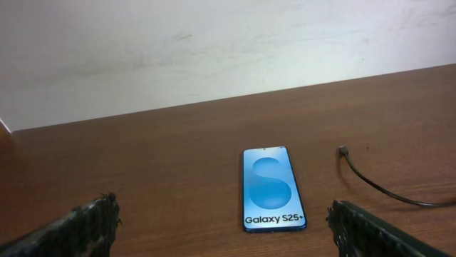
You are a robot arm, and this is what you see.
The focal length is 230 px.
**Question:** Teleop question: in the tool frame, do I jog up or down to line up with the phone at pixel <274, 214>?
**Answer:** You'd move down.

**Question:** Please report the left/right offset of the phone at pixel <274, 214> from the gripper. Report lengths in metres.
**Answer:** Best guess: 0.057 metres to the right.

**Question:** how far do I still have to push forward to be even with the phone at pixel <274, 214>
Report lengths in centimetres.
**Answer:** The phone at pixel <274, 214>: 13.9 centimetres.

